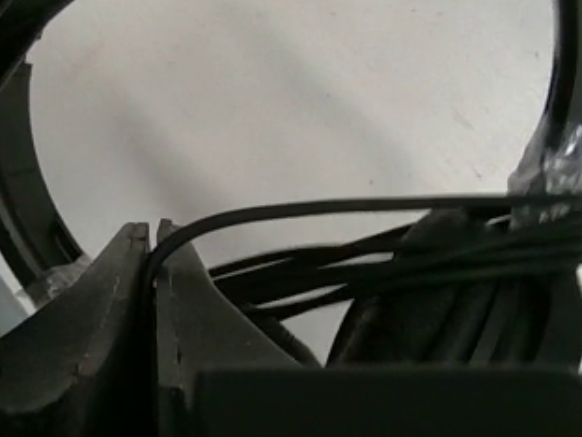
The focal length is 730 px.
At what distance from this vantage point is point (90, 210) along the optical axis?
1.137ft

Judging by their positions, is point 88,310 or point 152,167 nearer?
point 88,310

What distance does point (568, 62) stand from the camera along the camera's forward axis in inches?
5.96

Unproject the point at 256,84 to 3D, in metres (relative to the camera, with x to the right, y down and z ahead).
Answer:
(-0.017, -0.064, 0.347)

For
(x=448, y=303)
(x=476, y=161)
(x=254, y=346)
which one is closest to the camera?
(x=254, y=346)

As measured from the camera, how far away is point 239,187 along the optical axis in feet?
1.122

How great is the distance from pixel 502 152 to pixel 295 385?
316 millimetres

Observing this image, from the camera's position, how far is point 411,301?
0.142 m

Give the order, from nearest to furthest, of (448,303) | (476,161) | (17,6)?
(448,303) < (17,6) < (476,161)

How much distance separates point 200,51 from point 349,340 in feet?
0.779

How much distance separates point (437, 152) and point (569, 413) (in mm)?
307

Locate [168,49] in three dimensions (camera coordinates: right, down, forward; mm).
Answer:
(-60, -83, 352)

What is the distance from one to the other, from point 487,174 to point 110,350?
0.897 feet

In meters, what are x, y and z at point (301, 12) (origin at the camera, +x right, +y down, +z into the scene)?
(0.005, -0.099, 0.349)

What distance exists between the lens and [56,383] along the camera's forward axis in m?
0.071

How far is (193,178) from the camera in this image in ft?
1.129

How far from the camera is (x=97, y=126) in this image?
0.351m

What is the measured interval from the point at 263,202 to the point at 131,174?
0.216 feet

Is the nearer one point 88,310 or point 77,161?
point 88,310

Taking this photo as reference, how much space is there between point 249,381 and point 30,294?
167 mm

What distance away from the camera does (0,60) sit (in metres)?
0.170

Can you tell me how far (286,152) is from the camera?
1.122 feet

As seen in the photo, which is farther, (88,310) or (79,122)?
(79,122)
